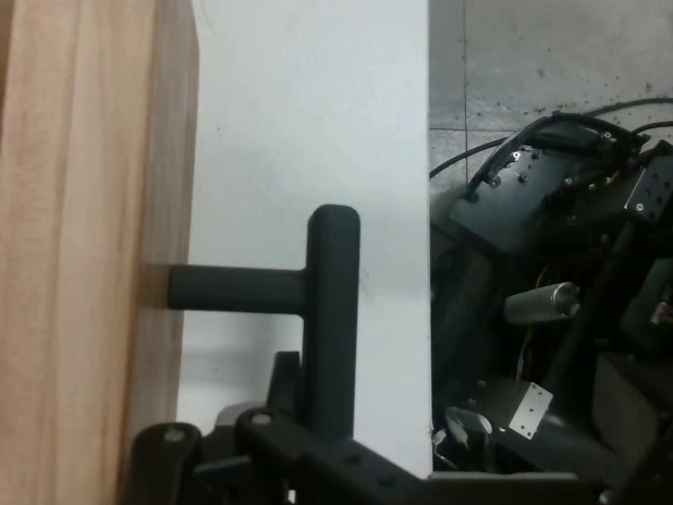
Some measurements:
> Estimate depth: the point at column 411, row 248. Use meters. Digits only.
0.277
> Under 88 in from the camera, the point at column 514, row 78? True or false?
True
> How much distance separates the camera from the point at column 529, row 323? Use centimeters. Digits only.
67.3
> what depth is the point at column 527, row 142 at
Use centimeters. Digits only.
72.9
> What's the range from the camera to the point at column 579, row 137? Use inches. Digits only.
29.5
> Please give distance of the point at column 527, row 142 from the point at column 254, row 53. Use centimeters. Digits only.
51.4
